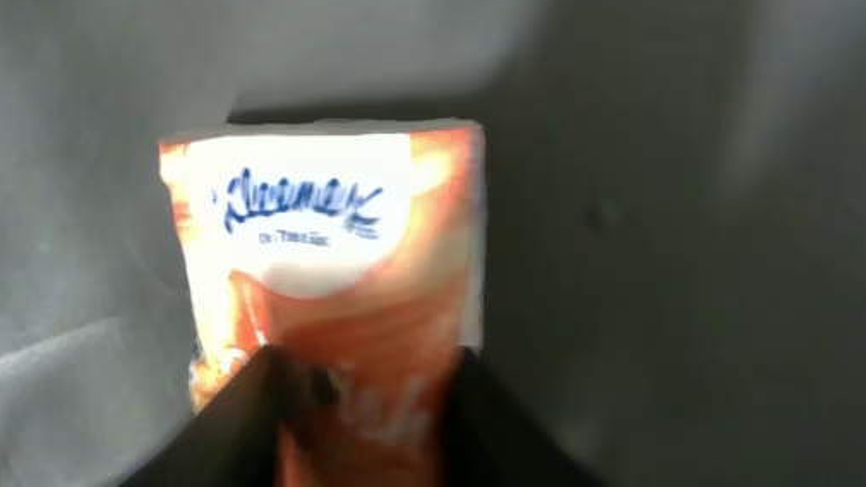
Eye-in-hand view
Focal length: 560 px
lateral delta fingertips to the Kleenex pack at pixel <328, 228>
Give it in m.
left 0.003 metres

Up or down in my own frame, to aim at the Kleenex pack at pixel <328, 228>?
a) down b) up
b

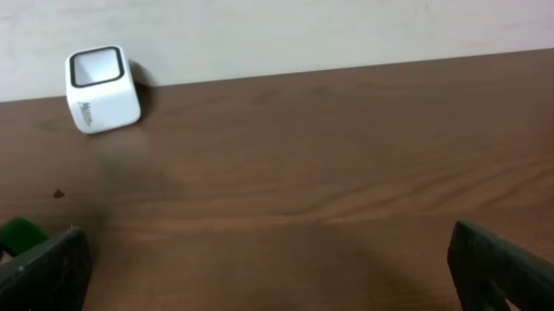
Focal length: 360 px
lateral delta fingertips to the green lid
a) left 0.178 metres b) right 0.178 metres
a

